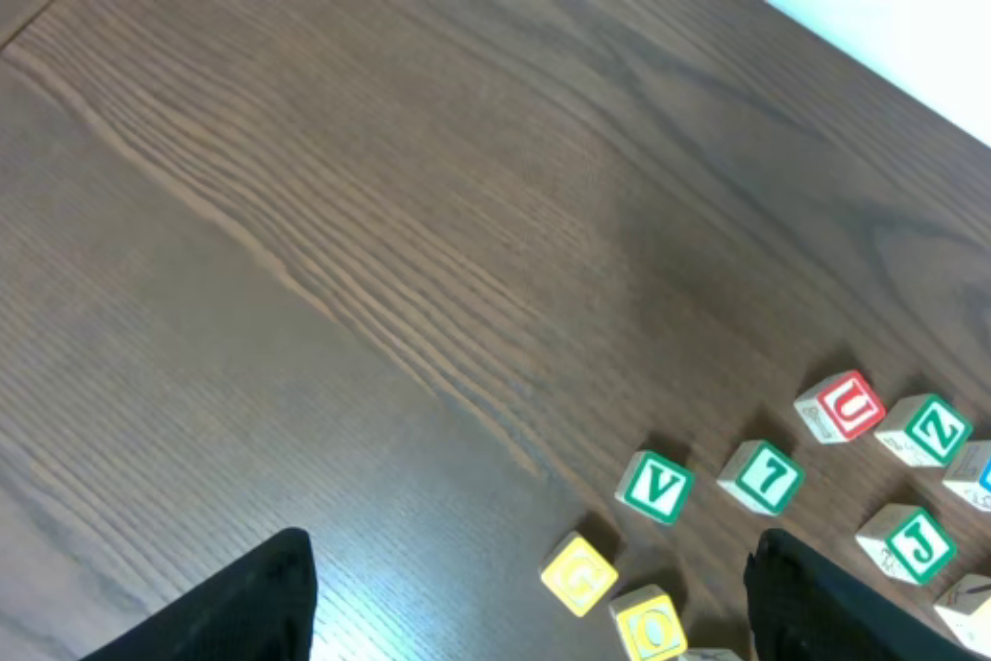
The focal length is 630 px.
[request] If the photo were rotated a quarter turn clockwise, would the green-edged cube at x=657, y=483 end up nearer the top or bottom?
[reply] Bottom
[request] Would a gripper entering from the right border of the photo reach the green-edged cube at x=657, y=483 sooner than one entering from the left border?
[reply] Yes
